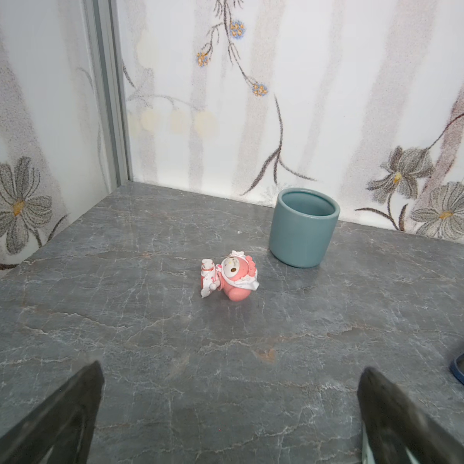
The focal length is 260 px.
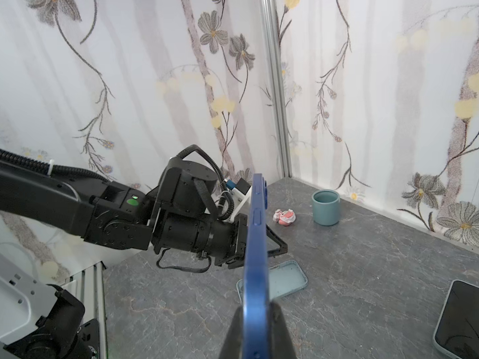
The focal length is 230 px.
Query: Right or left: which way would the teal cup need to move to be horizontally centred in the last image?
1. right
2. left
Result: 2
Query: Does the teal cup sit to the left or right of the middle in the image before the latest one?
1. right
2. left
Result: 1
